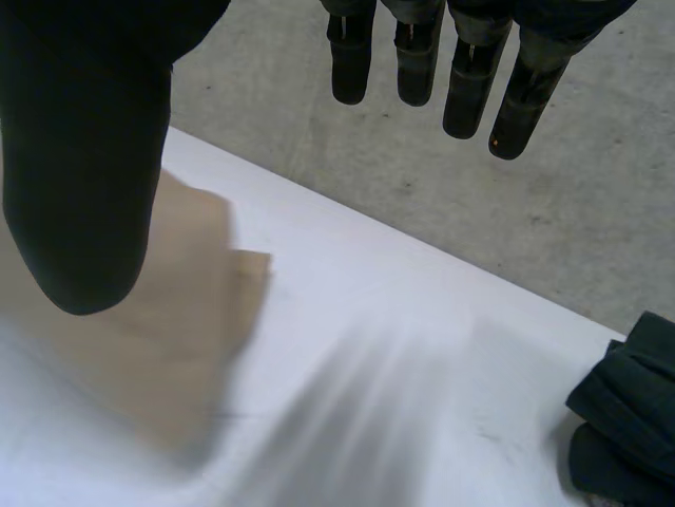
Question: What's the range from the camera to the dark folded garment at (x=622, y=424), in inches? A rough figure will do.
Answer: Its depth is about 11 in.

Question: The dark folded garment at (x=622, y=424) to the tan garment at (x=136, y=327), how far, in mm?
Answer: approx 340 mm

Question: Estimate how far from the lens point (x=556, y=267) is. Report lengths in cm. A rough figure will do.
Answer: It's 64 cm away.

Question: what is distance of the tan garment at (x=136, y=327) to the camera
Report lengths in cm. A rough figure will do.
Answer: I'd say 31 cm.

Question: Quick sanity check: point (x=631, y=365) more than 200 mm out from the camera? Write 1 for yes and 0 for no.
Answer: 1

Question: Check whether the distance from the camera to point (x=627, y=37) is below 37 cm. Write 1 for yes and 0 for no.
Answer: 0

